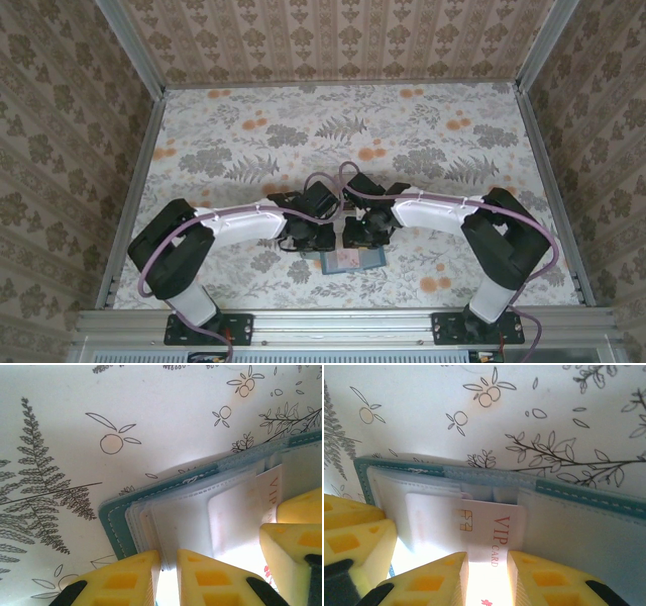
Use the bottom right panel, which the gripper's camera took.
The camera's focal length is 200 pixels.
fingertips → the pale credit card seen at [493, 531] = 0.5 in
